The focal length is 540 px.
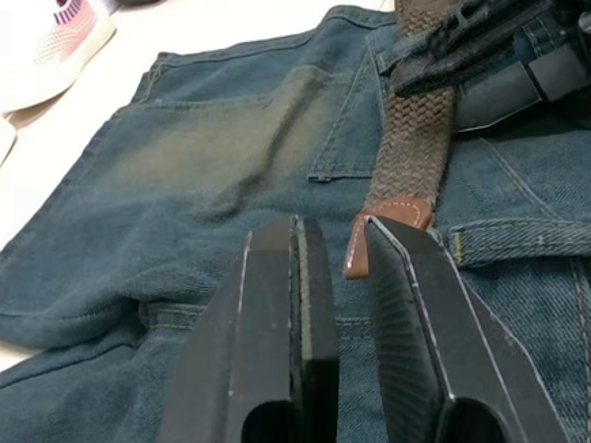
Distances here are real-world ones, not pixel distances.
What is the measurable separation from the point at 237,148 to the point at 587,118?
0.643ft

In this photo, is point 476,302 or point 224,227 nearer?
point 476,302

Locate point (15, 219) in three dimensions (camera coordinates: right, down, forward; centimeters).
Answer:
(-20.9, -0.2, 40.3)

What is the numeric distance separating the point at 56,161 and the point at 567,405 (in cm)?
41.2

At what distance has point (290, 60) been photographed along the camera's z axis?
38.0 centimetres

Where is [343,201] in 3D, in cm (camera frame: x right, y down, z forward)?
(2.3, -1.0, 25.7)

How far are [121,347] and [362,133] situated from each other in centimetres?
16.1

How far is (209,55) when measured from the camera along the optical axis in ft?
1.47

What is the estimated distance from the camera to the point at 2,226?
15.85 inches

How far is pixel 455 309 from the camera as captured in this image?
2.66 inches

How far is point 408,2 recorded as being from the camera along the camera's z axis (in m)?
0.32

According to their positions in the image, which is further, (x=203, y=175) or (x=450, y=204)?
(x=203, y=175)

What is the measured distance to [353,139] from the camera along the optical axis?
11.12 inches

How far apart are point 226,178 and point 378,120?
9.3 centimetres

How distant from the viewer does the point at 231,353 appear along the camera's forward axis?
2.43 inches

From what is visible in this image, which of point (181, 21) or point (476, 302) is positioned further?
point (181, 21)

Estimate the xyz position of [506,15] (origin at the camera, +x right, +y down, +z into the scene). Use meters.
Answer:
(0.078, -0.077, 0.193)

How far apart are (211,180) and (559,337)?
21.3 cm

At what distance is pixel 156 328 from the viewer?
0.25 metres

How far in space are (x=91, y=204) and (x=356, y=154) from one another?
0.614ft

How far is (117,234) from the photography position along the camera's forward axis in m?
0.31

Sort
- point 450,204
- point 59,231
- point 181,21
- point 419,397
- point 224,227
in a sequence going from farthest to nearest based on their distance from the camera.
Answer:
point 181,21, point 59,231, point 224,227, point 450,204, point 419,397

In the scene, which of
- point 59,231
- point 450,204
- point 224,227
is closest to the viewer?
point 450,204
